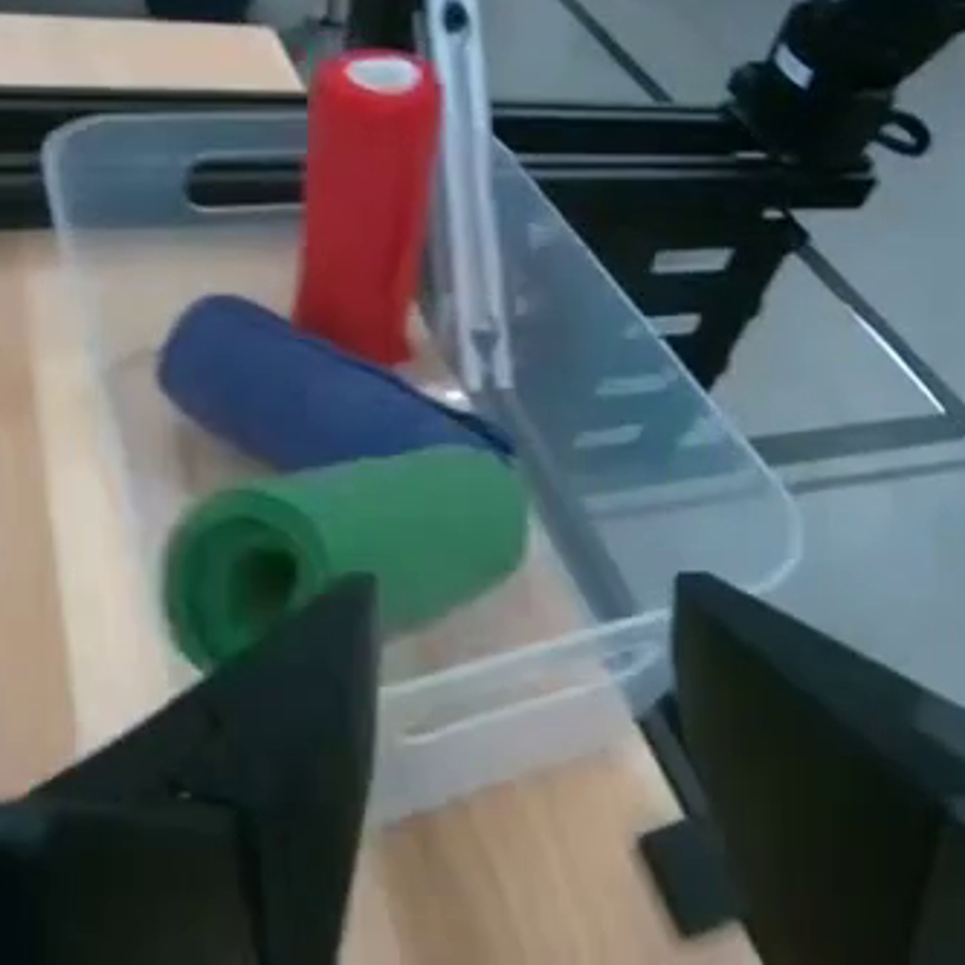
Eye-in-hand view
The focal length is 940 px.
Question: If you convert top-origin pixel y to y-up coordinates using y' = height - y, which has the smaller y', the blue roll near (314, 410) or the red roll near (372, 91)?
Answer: The blue roll.

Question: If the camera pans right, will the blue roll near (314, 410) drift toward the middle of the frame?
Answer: No.

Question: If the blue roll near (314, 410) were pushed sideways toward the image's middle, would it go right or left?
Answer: Right.

